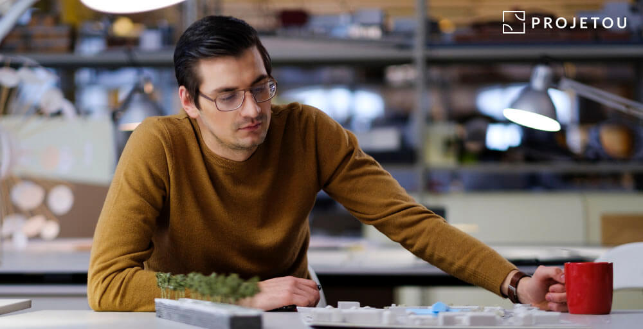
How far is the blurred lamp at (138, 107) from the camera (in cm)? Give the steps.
Edge pixels: (113, 119), (157, 96)
True span ≈ 15.5 cm
Span in pixels = √((157 - 113)² + (119 - 96)²) = 50 px
Focal length ≈ 1260 px
Distance = focal length × true span / span in pixels = 1260 × 15.5 / 50 = 390.6 cm
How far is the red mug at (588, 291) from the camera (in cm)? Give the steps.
Edge pixels: (588, 261), (588, 314)
True span ≈ 9.6 cm
Span in pixels = 314 - 261 = 53 px
Distance = focal length × true span / span in pixels = 1260 × 9.6 / 53 = 228.2 cm
